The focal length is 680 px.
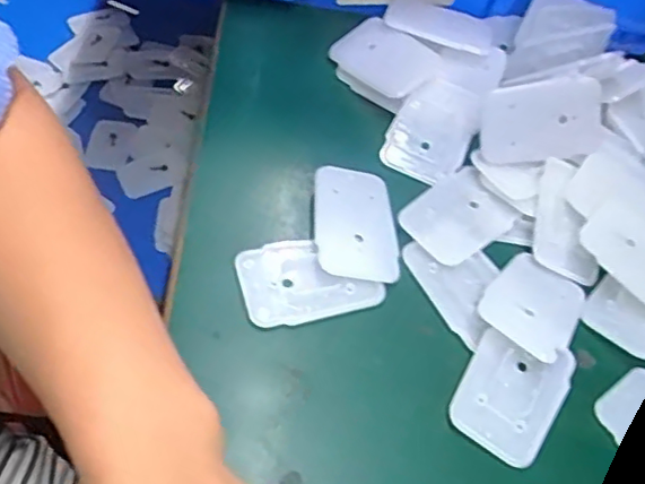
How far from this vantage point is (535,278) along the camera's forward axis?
1.164 ft

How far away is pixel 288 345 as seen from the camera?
0.32 metres

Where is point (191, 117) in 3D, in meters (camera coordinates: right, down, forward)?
(-0.146, -0.139, 0.753)

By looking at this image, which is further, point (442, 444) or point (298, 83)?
point (298, 83)

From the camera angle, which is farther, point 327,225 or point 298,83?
point 298,83

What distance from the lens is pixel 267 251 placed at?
0.34m

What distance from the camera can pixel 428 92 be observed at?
1.354 feet

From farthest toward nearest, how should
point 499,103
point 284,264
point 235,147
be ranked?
1. point 235,147
2. point 499,103
3. point 284,264

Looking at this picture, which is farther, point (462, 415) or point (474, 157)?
point (474, 157)

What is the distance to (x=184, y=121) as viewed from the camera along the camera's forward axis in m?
0.75

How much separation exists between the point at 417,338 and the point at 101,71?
0.59 meters

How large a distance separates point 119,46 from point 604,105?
590 mm

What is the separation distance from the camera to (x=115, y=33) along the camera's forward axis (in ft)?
2.67

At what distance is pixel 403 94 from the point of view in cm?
41.1

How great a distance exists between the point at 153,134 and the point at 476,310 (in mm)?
510

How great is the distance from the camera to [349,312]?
33.2 centimetres

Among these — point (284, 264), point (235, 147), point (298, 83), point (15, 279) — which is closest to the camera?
point (15, 279)

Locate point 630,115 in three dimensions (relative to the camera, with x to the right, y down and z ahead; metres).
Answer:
(0.190, -0.078, 0.419)

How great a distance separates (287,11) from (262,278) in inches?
8.43

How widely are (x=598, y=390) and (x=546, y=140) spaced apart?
0.14 metres

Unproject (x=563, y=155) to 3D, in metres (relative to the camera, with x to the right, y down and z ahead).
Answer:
(0.139, -0.050, 0.392)

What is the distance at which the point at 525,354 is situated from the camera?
1.068 ft

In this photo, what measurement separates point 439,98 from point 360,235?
114 mm
